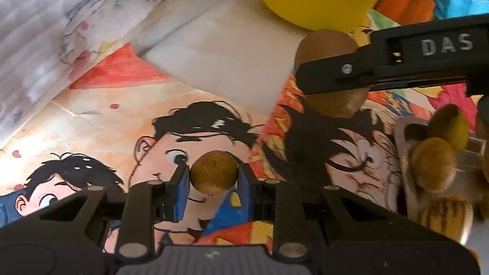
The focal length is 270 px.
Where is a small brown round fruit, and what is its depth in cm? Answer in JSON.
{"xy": [213, 173], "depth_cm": 14.2}
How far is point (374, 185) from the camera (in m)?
0.19
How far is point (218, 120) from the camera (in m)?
0.23
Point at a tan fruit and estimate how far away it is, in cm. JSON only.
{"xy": [432, 157], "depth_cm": 17.3}
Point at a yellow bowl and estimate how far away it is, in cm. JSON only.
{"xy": [312, 1], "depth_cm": 29.7}
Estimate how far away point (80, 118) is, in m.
0.20
